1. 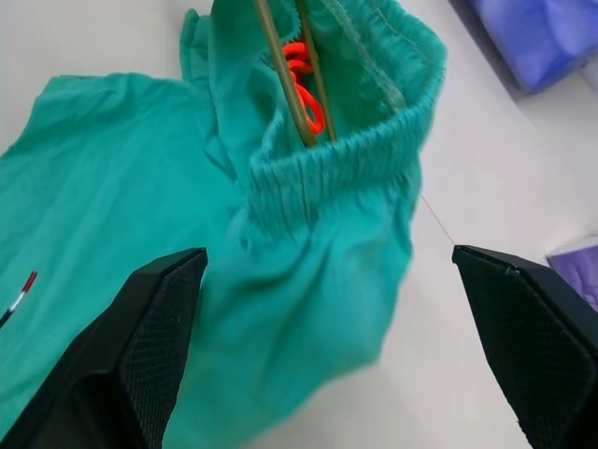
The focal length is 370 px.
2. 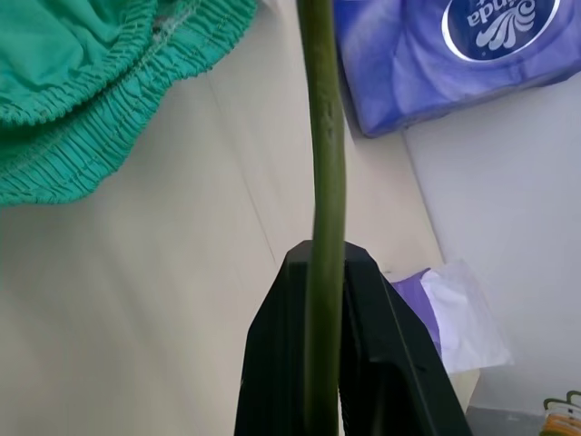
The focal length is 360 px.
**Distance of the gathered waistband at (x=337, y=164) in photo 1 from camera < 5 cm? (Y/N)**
N

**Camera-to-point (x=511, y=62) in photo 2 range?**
Somewhere near 40.6 cm.

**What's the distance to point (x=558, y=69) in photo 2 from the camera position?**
Around 40.1 cm.

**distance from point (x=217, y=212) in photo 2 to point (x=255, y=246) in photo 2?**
They're about 4.6 cm apart.

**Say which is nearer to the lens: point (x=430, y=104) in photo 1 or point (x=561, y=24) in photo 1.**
Point (x=430, y=104) in photo 1, by the look of it.

